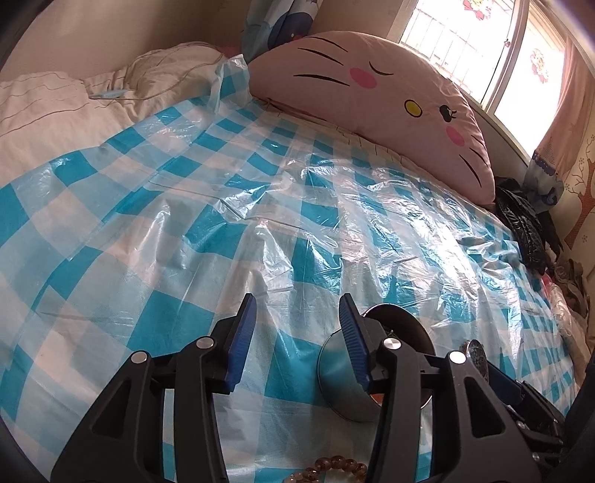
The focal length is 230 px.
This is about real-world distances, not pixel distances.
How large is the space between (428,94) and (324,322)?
33.22 inches

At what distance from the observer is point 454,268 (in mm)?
336

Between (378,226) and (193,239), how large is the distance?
0.286 m

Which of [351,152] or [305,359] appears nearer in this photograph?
[305,359]

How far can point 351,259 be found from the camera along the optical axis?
26.3 cm

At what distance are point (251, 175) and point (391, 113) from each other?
58.2cm

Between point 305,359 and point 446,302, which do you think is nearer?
point 305,359

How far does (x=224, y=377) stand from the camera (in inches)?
2.65

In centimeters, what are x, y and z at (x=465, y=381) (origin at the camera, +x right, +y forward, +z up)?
(5.7, 5.0, -4.7)

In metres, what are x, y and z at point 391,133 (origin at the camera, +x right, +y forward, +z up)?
(0.327, 0.670, 0.368)

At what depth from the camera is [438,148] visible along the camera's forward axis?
0.647m

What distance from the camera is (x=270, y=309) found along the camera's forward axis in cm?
18.1

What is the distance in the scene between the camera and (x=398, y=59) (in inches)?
21.90

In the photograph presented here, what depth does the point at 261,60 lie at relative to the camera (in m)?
0.563

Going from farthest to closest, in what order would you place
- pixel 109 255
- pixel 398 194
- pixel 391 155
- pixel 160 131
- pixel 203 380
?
pixel 391 155
pixel 398 194
pixel 160 131
pixel 109 255
pixel 203 380

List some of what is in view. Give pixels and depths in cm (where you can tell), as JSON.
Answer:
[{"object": "bead bracelet", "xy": [335, 464]}, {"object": "tin", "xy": [337, 372], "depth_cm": 14.8}]

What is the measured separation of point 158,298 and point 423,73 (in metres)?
0.970

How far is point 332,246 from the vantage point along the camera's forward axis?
0.888 feet
